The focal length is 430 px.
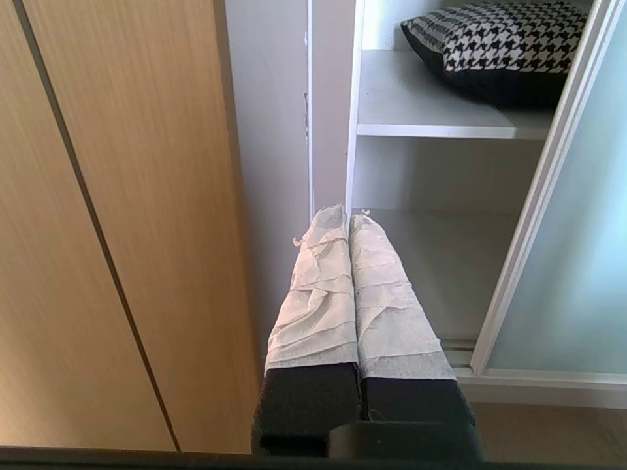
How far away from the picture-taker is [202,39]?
32.4 centimetres

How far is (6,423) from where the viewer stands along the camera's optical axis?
2.120 feet

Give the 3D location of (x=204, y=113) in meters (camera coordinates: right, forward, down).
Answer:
(-0.092, 0.358, -0.101)

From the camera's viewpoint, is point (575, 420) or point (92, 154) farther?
point (575, 420)

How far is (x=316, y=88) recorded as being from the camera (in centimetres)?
48.9

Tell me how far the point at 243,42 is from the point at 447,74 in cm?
29.8

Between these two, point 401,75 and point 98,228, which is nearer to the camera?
point 98,228

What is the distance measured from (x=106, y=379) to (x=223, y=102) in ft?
1.43

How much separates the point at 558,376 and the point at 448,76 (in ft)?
2.00

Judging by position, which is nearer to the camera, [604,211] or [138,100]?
[138,100]

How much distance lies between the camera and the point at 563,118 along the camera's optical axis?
516 millimetres

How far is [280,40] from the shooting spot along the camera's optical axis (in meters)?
0.45

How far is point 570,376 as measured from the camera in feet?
2.71

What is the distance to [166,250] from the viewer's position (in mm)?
442

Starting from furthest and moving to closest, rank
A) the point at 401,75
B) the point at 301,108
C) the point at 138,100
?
the point at 401,75 > the point at 301,108 > the point at 138,100

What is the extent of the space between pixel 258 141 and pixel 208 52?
0.19m

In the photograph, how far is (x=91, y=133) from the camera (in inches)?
14.30

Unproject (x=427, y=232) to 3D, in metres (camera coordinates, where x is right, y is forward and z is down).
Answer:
(0.301, 1.148, -0.006)

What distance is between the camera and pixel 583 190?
56.9 centimetres

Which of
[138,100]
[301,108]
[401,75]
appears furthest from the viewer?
[401,75]

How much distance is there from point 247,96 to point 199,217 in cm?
15.6

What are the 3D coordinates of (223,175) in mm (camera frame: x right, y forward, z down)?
(-83, 393, -55)

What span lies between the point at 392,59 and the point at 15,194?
2.506ft
